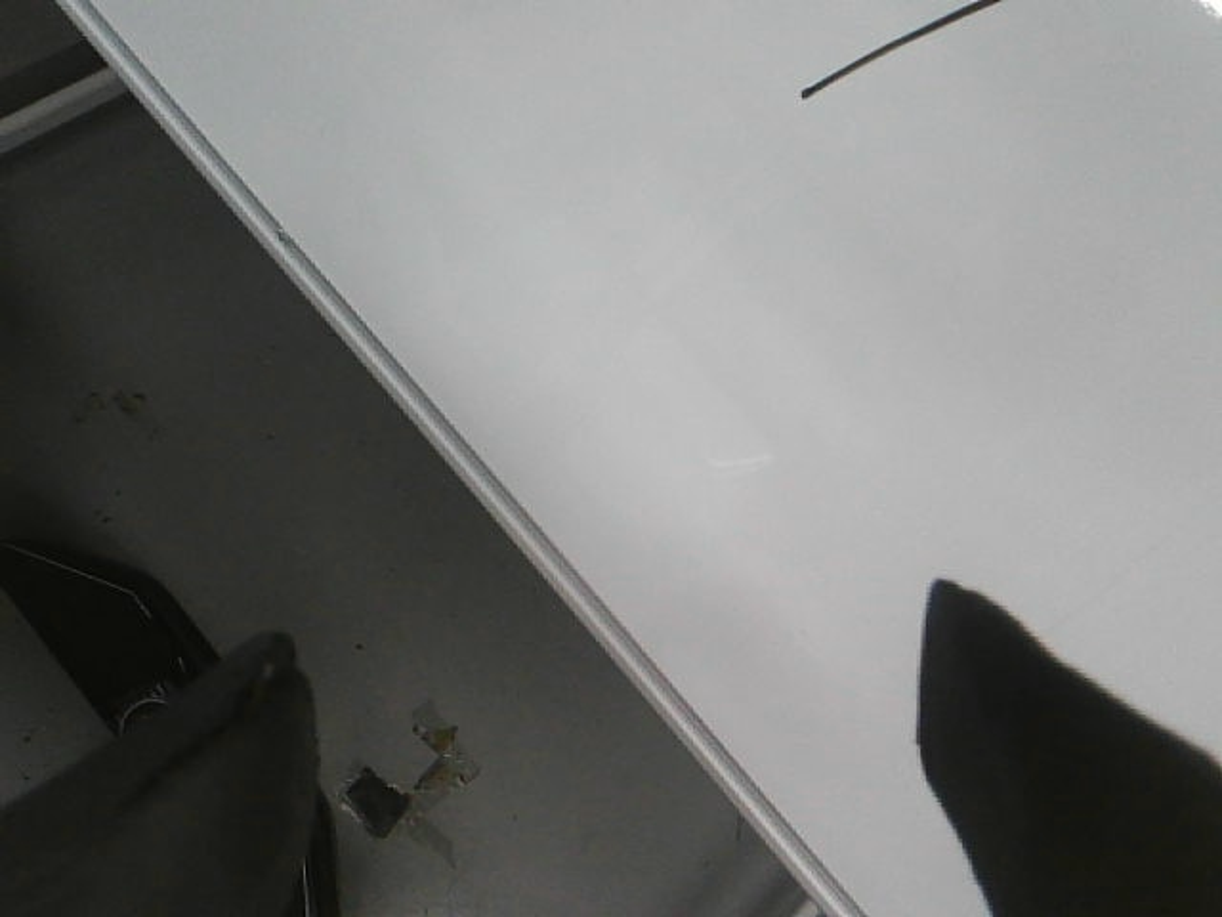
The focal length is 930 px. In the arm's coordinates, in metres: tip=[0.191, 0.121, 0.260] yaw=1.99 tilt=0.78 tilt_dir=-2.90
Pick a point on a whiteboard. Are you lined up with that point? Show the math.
Whiteboard: pixel (802, 383)
Going straight down, the gripper lands at: (466, 826)
Offset right in the image ~ 0.103 m
Offset up in the image ~ 0.137 m
Image right, in the arm's axes = (cos(yaw), sin(yaw)) = (cos(1.99), sin(1.99)) = (-0.407, 0.913)
Image up, in the arm's axes = (-sin(yaw), cos(yaw)) = (-0.913, -0.407)
Move = offset right * image right + offset up * image up = 0.103 * (-0.407, 0.913) + 0.137 * (-0.913, -0.407) = (-0.167, 0.038) m
New position = tip + move = (0.191, 0.121) + (-0.167, 0.038) = (0.024, 0.159) m
Length of the move = sqrt((-0.167)**2 + 0.038**2) = 0.171 m
Lined up (within 0.02 m)? 0.171 >= 0.02, so no
